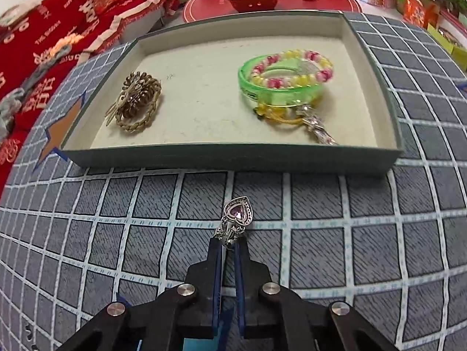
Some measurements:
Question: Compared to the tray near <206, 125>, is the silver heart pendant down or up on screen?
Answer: Down.

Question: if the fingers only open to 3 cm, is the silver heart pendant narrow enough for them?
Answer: Yes.

